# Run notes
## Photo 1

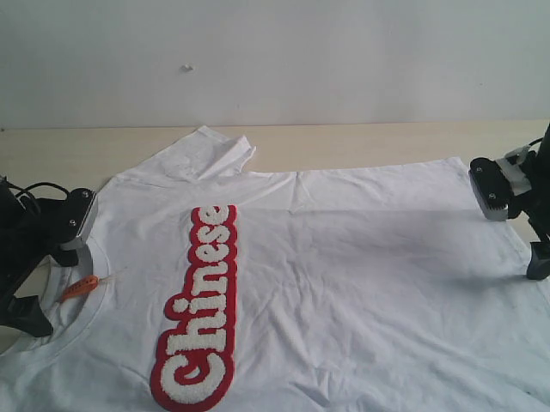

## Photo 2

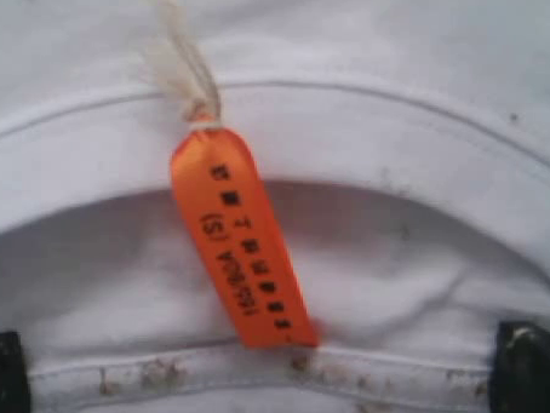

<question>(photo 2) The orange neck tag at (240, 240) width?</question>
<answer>1.4 cm</answer>
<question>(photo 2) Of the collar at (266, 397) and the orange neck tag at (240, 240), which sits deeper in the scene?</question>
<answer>The collar</answer>
